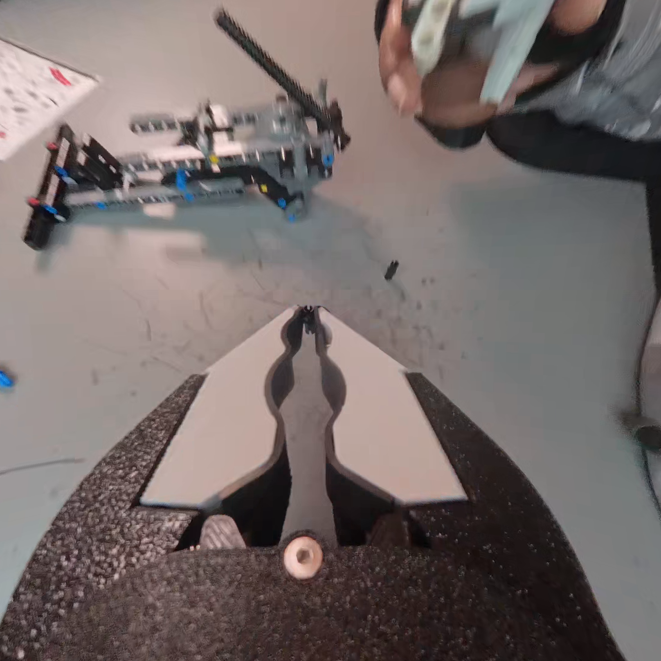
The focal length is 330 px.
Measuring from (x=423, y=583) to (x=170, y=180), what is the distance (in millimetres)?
236

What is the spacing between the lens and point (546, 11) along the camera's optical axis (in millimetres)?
124

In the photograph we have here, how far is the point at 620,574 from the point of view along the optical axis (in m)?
0.160

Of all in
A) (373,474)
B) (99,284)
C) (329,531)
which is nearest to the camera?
(373,474)

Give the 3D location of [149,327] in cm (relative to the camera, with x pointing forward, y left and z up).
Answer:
(18.5, 10.4, 0.1)

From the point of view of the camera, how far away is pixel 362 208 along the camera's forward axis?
243 mm

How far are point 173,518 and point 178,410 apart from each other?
0.096 feet

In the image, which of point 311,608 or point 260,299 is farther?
point 260,299

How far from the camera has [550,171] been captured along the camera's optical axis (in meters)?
0.284

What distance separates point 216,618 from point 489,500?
0.052m

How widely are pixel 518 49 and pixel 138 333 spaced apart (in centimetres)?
21.4

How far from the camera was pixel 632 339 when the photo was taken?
22.1 cm

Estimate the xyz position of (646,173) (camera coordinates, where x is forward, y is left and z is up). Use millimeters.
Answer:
(284, -253, 125)

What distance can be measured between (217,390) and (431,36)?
0.376 ft

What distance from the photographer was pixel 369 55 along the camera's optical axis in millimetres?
327

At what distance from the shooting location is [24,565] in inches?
5.16

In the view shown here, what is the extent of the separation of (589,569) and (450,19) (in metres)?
0.229

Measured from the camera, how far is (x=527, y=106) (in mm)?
275

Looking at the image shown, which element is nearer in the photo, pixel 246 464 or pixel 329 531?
pixel 246 464

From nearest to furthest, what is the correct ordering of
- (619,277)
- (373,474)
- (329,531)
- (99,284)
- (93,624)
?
(93,624)
(373,474)
(329,531)
(99,284)
(619,277)

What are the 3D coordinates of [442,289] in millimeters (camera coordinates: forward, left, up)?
(221, -72, 26)

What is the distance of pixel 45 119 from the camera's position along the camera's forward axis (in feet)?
0.798

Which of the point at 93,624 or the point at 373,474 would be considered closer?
the point at 93,624
